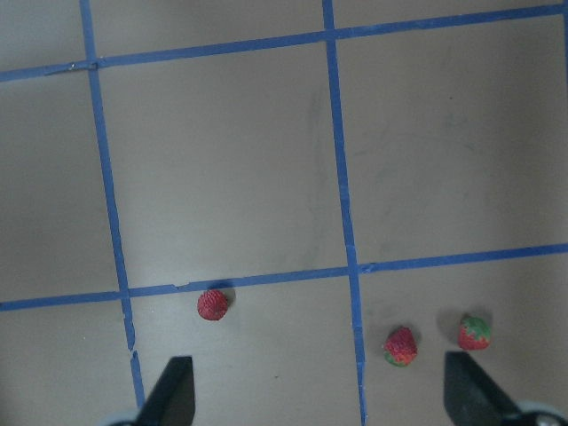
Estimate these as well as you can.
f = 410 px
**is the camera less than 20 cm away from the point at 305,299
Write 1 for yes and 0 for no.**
0

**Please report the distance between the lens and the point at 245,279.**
~43.5 cm

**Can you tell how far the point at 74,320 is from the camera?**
~44.1 cm

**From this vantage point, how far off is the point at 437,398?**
~44.8 cm

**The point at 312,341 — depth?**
~44.2 cm

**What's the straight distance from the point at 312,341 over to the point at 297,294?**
~5.4 cm

